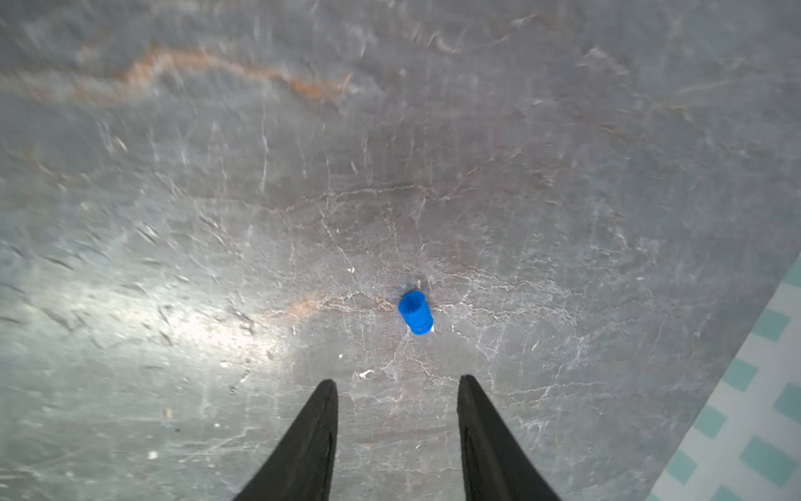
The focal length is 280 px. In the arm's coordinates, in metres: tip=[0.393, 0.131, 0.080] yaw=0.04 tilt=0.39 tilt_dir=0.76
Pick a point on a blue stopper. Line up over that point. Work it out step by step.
Blue stopper: at (413, 307)
Going straight down, the gripper lands at: (360, 313)
Offset right in the image: about 0.027 m
Offset up in the image: about 0.006 m
Image right, in the arm's axes = (cos(yaw), sin(yaw)) = (cos(0.04), sin(0.04)) = (0.999, 0.040)
Image up, in the arm's axes = (-sin(yaw), cos(yaw)) = (-0.040, 0.999)
Move = offset right * image right + offset up * image up = 0.027 * (0.999, 0.040) + 0.006 * (-0.040, 0.999) = (0.027, 0.007) m
New position = tip + move = (0.393, 0.131) + (0.027, 0.007) = (0.420, 0.138) m
Distance to move = sqrt(0.027^2 + 0.007^2) = 0.028 m
Lined up before moving (within 0.02 m)? 0.028 >= 0.02, so no
